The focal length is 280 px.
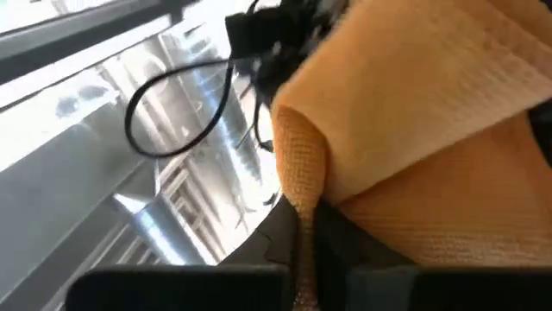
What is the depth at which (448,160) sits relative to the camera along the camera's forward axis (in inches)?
3.84

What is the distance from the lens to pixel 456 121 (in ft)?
0.280

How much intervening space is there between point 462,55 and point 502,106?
1.9 centimetres

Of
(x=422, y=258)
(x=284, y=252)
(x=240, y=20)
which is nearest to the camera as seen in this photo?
(x=284, y=252)

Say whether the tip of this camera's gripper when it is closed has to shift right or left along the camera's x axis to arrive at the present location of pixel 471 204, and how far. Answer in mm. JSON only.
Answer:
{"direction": "right", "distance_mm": 55}

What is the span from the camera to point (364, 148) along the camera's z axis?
0.093 meters

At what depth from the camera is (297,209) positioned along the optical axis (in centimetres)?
8.8

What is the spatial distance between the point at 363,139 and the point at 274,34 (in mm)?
196

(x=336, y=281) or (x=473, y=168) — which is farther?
(x=473, y=168)

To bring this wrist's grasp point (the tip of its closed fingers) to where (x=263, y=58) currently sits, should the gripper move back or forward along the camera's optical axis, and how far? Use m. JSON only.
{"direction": "forward", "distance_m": 0.145}

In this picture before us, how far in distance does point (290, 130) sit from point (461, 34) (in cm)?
5.4

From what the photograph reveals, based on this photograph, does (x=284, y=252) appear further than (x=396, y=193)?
No

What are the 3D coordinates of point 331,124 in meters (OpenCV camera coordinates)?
(0.018, -0.011, 0.093)

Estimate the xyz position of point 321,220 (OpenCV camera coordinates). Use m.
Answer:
(0.013, 0.018, 0.081)

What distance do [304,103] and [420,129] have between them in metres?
0.038

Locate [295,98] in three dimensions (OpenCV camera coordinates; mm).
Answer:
(6, -20, 94)

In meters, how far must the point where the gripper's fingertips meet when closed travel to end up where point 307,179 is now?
0.023

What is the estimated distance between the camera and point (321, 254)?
0.079 meters

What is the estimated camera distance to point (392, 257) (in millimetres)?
61

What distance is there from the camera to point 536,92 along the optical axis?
0.242 ft

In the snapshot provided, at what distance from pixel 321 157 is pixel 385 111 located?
2.5cm

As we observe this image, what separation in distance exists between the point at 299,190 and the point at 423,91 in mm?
49

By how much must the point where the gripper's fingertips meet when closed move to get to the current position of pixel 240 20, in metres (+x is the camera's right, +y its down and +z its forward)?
(-0.044, -0.144, 0.143)

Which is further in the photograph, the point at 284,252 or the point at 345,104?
the point at 345,104

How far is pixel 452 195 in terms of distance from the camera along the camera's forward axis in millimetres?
94

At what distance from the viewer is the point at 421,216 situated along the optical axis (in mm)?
93

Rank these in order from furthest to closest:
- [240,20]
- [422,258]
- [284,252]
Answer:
[240,20] → [422,258] → [284,252]
